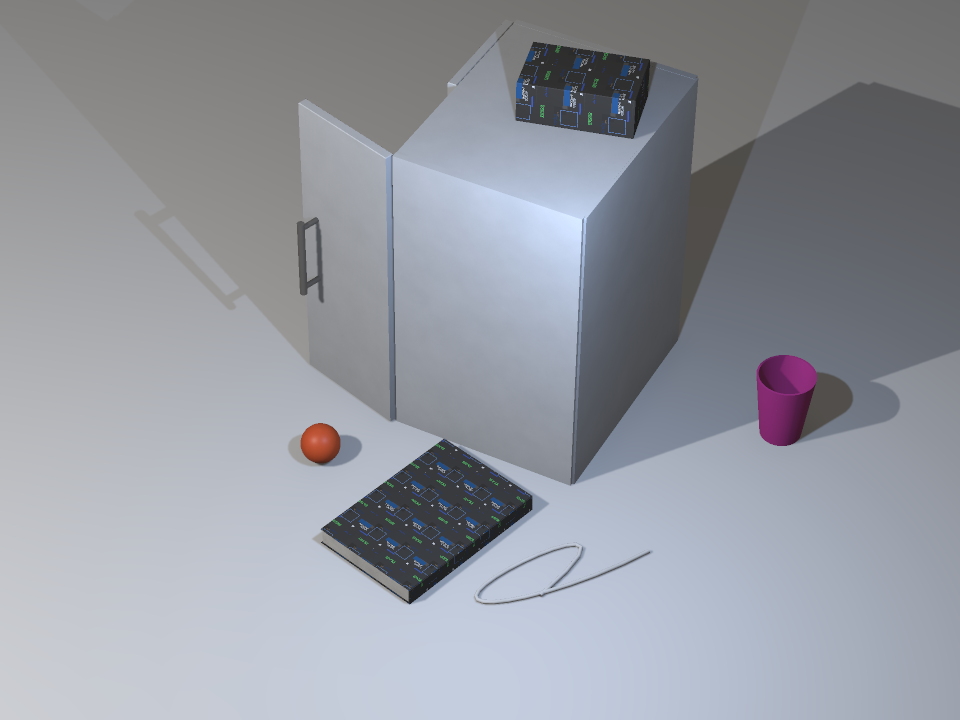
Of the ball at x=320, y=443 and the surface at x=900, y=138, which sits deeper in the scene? the surface at x=900, y=138
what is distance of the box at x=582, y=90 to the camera ~355 centimeters
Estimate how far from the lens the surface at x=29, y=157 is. ~431 centimeters
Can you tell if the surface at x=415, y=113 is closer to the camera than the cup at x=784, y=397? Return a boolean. false
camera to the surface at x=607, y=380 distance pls ~375 centimeters
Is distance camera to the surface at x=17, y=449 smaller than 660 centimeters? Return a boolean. true
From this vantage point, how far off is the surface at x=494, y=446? ~379 centimeters
